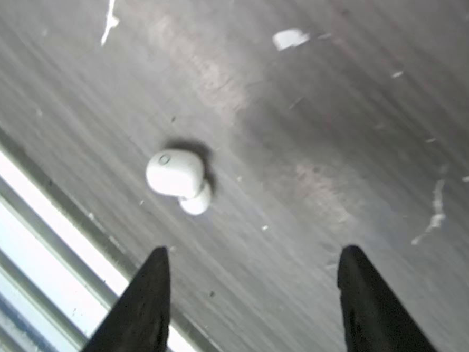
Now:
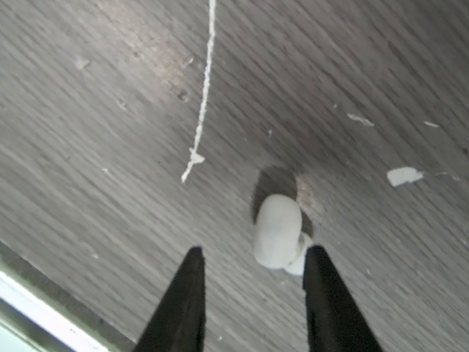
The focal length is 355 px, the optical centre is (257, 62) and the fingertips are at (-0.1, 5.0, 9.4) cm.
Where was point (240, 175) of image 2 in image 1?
[147, 38]
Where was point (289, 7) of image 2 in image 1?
out of view
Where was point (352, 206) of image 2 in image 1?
[243, 70]
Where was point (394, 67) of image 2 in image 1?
out of view
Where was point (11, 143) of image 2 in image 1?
out of view
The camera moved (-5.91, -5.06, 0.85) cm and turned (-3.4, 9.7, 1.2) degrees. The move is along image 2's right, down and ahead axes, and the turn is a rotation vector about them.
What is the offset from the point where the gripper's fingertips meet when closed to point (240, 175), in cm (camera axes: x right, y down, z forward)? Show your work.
Match in image 1: (147, 38)
Lens distortion: small
Without the rotation = (147, 38) rotated by (3.4, -9.7, -1.2) degrees = (75, 17)
Disparity in x = 75 - 240 = -165 px
Pixels from centre = 75 - 257 = -182 px
Depth = (focal length * move right - pixels from centre * move ahead) / disparity = (355 * (-5.91) - (-182) * 0.85) / (-165) = (-2098.05 - (-154.7)) / (-165) = -1943.35 / (-165) = 11.8 cm
Right of the camera: about -0.6 cm
Down from the camera: about 3.5 cm
From the fingertips = (right, down, depth) - fingertips = (-0.6, 3.5, 11.8) - (-0.1, 5.0, 9.4) = (-0.5, -1.5, 2.4) cm
Between the fingers? no
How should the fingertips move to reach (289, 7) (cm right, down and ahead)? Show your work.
Match in image 1: out of view, so can't triangulate
Depth: about 10.4 cm
Right of the camera = (x - centre x) * depth / focal length = (289 - 257) * 10.4 / 355 = 0.9 cm
Down from the camera = (y - centre y) * depth / focal length = (7 - 62) * 10.4 / 355 = -1.6 cm
From the fingertips = (right, down, depth) - fingertips = (0.9, -1.6, 10.4) - (-0.1, 5.0, 9.4) = (1.0, -6.6, 1.0) cm
Between the fingers? no
